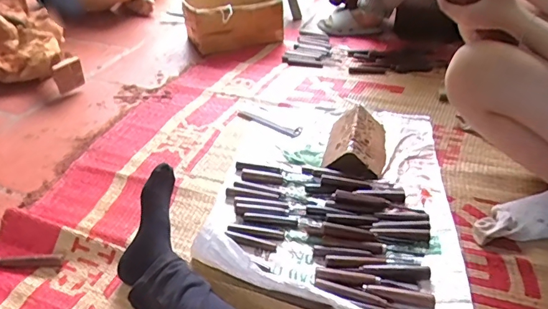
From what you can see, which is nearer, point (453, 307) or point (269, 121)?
point (453, 307)

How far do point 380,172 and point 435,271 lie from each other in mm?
267

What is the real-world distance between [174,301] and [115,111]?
69.3 cm

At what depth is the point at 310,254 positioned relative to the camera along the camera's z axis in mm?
798

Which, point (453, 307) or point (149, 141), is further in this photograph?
point (149, 141)

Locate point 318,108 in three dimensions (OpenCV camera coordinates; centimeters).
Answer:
(11.7, -12.2, 116.5)

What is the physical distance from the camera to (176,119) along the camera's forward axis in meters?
1.165

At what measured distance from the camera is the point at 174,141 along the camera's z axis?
1.091 meters

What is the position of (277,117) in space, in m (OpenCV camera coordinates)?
(0.009, -0.096, 1.153)

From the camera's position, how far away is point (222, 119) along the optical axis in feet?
3.797

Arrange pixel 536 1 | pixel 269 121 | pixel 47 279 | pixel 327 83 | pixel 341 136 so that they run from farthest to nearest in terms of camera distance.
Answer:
pixel 327 83
pixel 269 121
pixel 341 136
pixel 47 279
pixel 536 1

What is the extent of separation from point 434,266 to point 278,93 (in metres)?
0.653

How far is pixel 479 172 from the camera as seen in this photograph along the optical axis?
37.57 inches

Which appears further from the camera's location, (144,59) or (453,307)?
(144,59)

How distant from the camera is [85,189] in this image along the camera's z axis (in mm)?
948

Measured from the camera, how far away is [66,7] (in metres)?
1.731

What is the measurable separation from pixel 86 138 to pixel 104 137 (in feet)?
0.160

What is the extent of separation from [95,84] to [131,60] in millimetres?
167

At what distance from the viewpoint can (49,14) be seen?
142.7cm

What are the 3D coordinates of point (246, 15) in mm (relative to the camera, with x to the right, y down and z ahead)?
(-84, -434, 1382)

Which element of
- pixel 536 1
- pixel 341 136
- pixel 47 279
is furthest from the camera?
pixel 341 136

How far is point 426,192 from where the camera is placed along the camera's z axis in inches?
36.63

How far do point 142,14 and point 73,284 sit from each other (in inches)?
49.06
